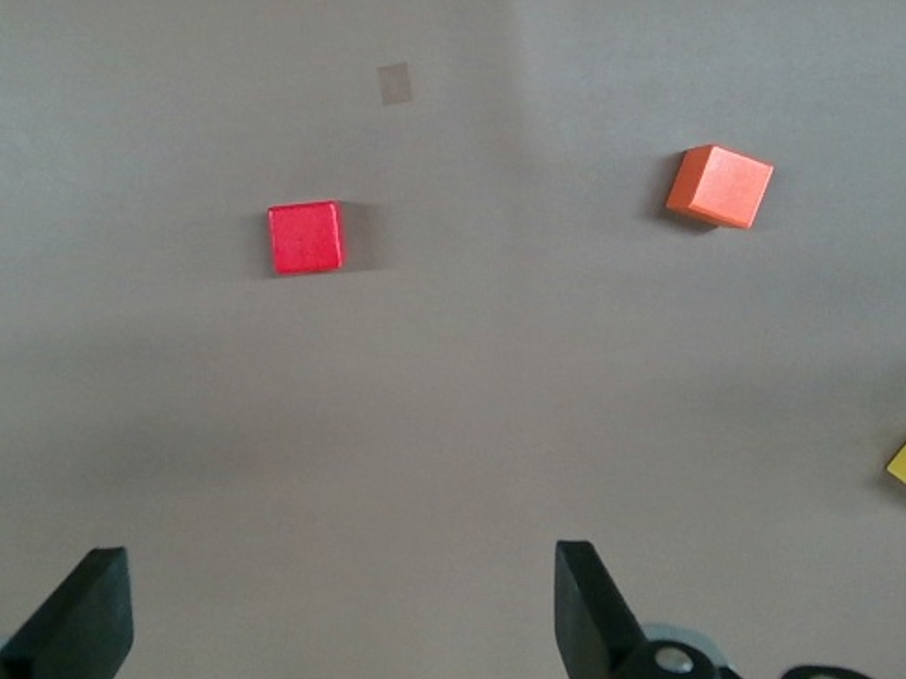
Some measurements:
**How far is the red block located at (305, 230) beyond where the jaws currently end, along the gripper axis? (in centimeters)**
37.3 cm

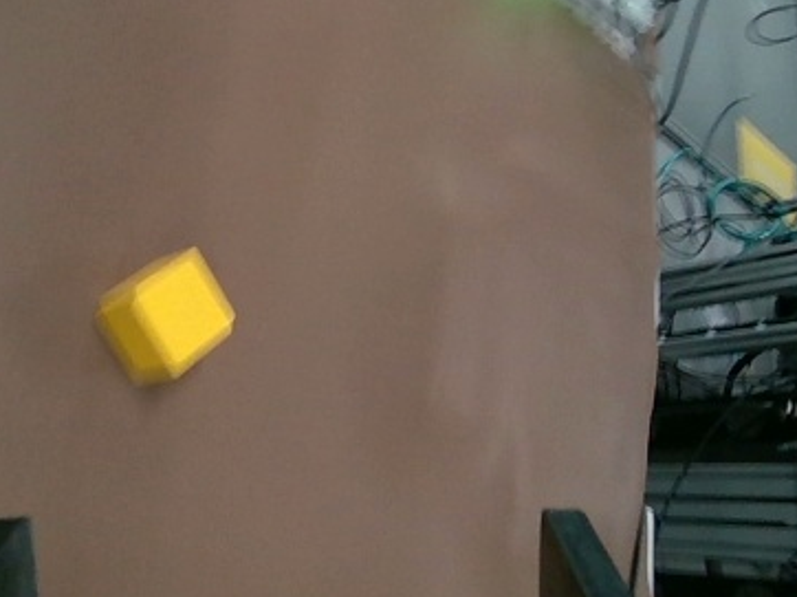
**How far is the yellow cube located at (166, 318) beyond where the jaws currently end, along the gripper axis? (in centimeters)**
32.1 cm

